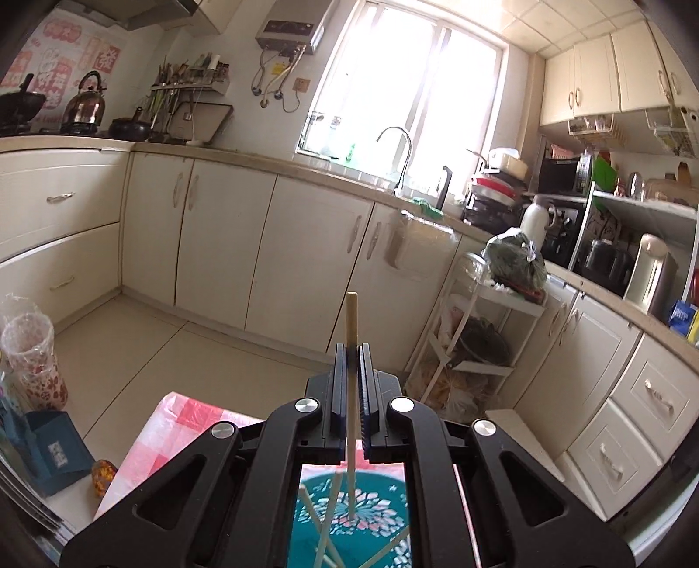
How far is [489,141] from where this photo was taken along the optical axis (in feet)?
4.555

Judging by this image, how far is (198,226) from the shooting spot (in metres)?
0.964

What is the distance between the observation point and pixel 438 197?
1.428 meters

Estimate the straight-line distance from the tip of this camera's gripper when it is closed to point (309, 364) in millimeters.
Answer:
1134

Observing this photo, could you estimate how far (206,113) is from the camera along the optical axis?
1.197 m

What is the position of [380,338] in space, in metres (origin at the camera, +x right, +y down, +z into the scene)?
(0.148, 0.243, 1.182)

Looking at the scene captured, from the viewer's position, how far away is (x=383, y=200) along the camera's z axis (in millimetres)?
978

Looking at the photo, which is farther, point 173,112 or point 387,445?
point 173,112

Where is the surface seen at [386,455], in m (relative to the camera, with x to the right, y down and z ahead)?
(0.012, 0.050, 0.067)

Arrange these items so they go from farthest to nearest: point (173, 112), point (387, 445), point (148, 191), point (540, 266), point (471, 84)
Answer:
point (471, 84) → point (173, 112) → point (148, 191) → point (540, 266) → point (387, 445)

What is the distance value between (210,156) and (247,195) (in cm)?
24.0

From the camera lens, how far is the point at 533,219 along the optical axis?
1026 millimetres

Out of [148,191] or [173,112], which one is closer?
[148,191]

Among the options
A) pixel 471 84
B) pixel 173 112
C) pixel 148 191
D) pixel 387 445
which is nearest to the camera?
pixel 387 445

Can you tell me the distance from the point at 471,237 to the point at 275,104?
4.265 ft

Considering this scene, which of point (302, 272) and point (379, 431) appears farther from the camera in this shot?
point (302, 272)

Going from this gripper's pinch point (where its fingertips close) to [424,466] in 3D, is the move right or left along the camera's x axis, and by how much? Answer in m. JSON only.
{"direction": "right", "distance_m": 0.019}

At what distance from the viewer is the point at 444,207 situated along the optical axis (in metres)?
1.522

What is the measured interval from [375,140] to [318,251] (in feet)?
2.769

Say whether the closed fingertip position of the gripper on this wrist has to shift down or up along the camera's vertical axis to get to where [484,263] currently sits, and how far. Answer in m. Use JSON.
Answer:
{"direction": "up", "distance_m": 0.105}

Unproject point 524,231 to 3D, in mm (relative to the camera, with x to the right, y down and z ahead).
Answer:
(851, -253, 1070)

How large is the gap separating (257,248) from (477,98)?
1.701 m

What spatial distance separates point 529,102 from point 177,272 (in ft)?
7.597

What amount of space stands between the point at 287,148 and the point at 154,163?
0.773 m

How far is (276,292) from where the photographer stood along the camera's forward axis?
1082 mm

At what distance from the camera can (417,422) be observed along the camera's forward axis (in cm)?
7.0

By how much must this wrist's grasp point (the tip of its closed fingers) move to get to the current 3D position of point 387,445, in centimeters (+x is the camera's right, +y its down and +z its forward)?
(1.2, 1.1, -6.4)
